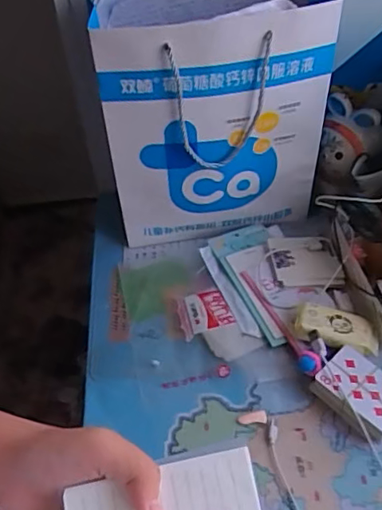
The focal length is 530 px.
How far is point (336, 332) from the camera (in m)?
0.593
